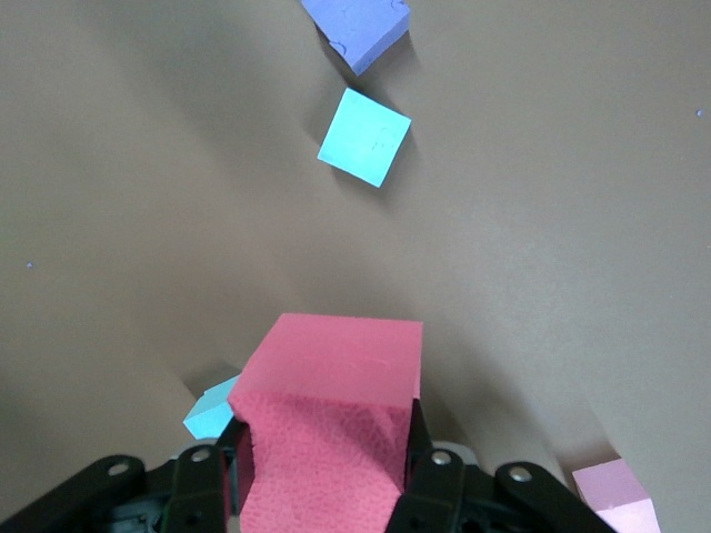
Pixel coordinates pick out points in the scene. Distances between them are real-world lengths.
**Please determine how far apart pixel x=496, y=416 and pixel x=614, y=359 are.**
around 5.6 inches

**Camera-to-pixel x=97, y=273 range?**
around 18.7 inches

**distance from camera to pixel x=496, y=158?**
around 16.0 inches

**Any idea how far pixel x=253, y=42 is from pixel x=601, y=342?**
around 18.2 inches

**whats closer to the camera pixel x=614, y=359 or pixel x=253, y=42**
pixel x=253, y=42

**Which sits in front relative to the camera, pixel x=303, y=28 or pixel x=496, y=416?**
pixel x=303, y=28

